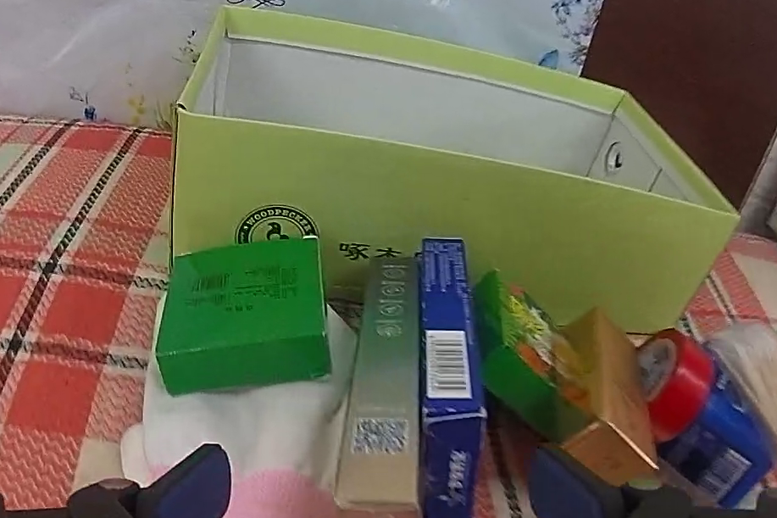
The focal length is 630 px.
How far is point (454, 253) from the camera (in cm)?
25.3
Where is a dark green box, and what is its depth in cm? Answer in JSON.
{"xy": [244, 314], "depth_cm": 21.7}
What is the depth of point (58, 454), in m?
0.20
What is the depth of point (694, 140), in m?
0.46
